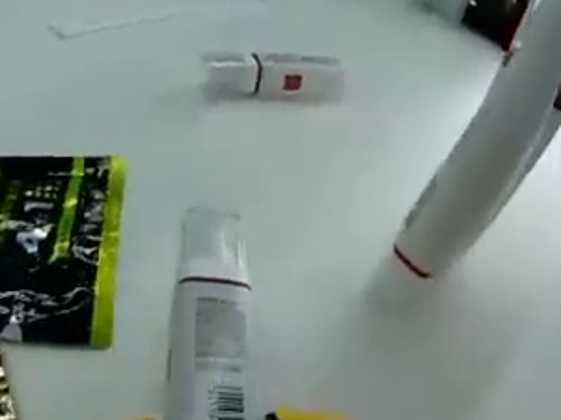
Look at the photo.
Input: What's the spatial distance between the white bottle at [209, 331] and the surface at [476, 21]?
Output: 107.0 cm
Input: how much further is the small white box at [274, 75] than the surface at [157, 254] from the cam
Output: 11.5 cm
Input: How far does the camera sit from the tall white tube at [481, 142]?
Output: 12.6 cm
Input: Tell me the distance between the surface at [509, 90] and the small white box at [274, 75].
Output: 21.4 cm
